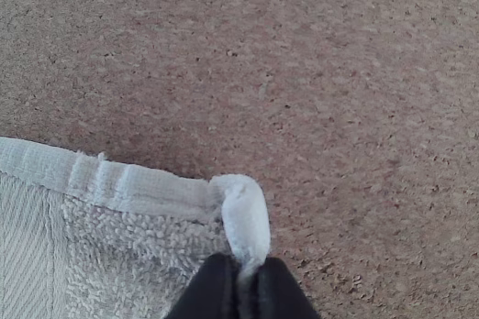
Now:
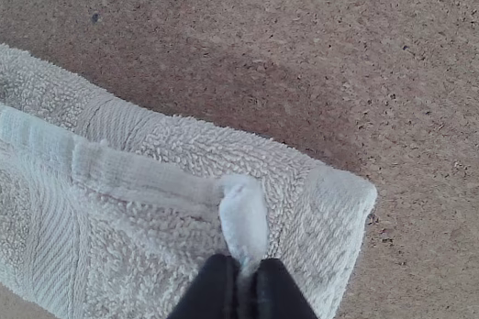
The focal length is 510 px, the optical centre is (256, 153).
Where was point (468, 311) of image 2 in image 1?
out of view
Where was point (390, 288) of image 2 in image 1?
out of view
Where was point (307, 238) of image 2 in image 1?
out of view
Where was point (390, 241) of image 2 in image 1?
out of view
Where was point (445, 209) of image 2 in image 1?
out of view
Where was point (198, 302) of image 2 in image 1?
on the gripper
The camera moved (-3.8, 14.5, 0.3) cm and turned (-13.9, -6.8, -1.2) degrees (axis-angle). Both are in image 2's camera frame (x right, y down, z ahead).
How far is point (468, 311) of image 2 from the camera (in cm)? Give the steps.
Same point in image 1: out of view, so can't triangulate
Estimated depth ~ 13.9 cm
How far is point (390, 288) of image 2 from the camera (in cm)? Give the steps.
Same point in image 1: out of view, so can't triangulate
Estimated depth ~ 14.6 cm
